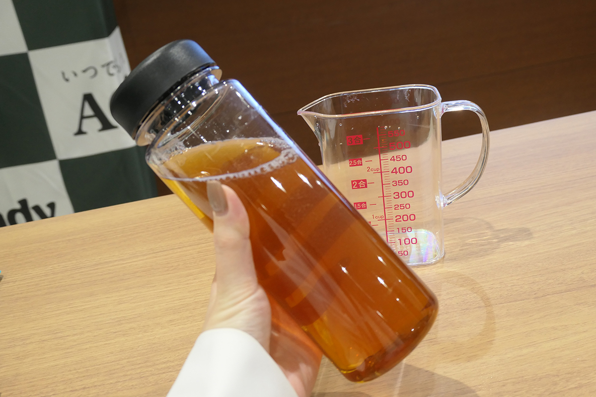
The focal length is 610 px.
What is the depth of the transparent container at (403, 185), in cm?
49.5
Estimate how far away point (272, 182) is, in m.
0.293
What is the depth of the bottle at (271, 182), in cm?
32.5
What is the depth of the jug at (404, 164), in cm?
49.5
